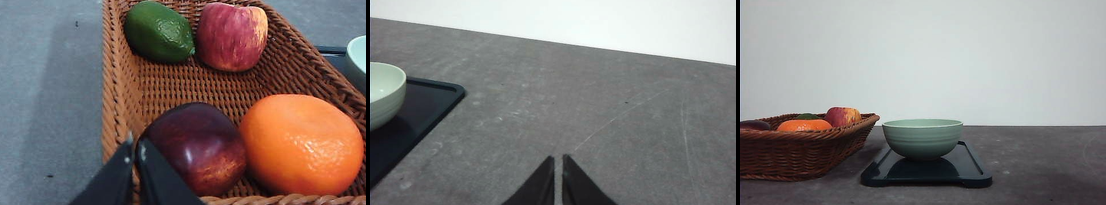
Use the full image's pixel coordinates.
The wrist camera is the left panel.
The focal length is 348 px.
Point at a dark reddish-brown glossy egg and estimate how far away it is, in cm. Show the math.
Pixel: (195, 147)
Edge pixels: (168, 111), (236, 181)
Apparent size = √((236 − 168)² + (181 − 111)²) = 98 px
Physical size ≈ 5.8 cm
Depth = focal length × physical size ÷ apparent size = 348 × 5.8 ÷ 98 = 20.6 cm
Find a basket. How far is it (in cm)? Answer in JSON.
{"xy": [153, 86], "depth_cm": 34.3}
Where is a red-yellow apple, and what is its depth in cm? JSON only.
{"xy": [231, 35], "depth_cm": 33.6}
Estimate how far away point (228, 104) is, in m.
0.331
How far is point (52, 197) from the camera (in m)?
0.240
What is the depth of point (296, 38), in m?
0.344
